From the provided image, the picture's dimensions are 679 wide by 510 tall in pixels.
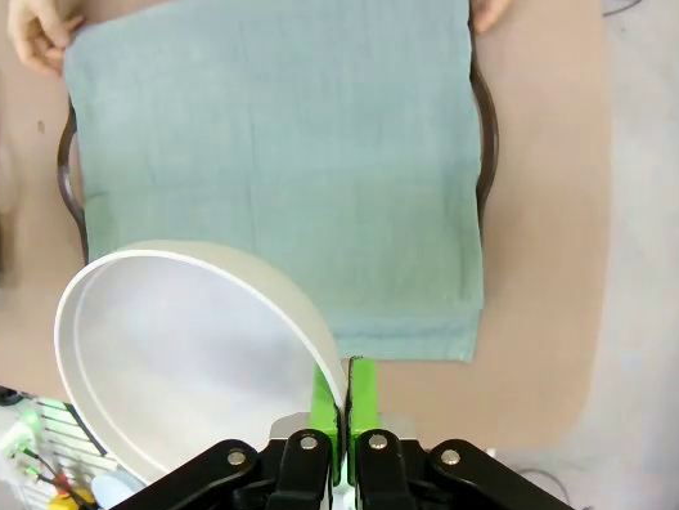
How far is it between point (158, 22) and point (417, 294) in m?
0.344

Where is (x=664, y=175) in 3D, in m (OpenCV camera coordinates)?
(0.966, -0.237, 1.145)

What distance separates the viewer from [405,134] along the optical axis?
380 mm

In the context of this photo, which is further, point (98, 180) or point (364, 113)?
point (98, 180)

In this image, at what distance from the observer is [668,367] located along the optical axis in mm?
1257

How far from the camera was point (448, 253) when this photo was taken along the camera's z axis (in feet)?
1.268

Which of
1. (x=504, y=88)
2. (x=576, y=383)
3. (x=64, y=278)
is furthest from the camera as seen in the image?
(x=64, y=278)

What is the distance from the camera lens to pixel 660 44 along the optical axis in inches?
41.47

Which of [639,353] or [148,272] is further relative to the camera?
[639,353]

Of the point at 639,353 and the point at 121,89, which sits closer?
the point at 121,89

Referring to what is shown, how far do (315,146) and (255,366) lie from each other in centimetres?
26.2

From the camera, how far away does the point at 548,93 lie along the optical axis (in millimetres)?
358

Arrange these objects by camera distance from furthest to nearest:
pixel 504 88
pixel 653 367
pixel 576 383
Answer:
pixel 653 367
pixel 576 383
pixel 504 88

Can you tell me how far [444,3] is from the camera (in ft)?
1.106

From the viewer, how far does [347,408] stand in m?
0.128

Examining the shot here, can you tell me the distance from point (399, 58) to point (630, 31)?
3.838ft

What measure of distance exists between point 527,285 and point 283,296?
32.9 cm

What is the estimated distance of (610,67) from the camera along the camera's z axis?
1113mm

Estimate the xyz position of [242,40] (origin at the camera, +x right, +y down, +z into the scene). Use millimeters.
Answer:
(-86, -190, 380)

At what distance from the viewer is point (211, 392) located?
17.4 centimetres

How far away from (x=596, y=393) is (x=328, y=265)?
1.321m

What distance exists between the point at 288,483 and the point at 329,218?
326 millimetres

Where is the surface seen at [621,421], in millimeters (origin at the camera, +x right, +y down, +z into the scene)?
(966, 566, 1327)
